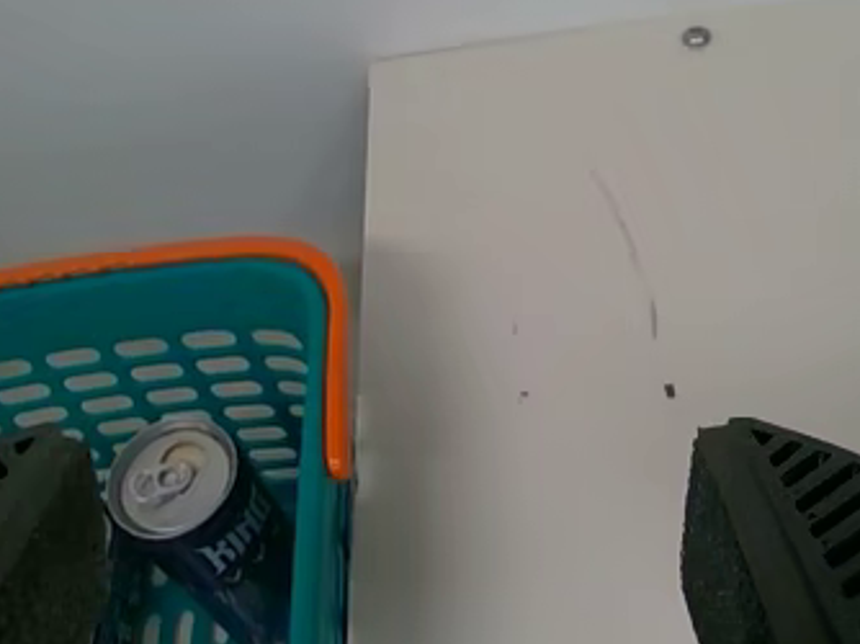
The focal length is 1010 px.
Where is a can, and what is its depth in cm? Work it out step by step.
Pixel: (184, 490)
Endpoints: (176, 580), (263, 489)
Apparent size = √((263 - 176)² + (580 - 489)²) = 126 px
Actual size ≈ 5.2 cm
Depth = focal length × actual size / apparent size = 1010 × 5.2 / 126 = 41.7 cm
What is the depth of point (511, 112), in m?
0.500
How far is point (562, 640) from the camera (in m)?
0.354
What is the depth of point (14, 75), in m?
0.542
